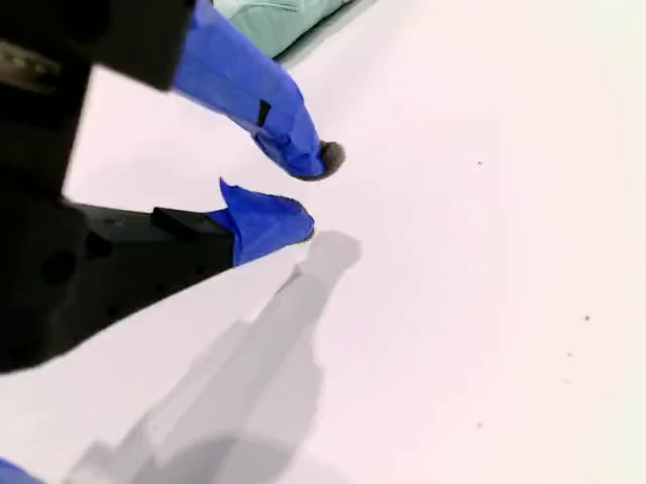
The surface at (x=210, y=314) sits 14.9 cm from the camera.
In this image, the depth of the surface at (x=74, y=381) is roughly 15.5 cm.
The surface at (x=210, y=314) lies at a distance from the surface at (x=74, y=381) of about 6.3 cm.
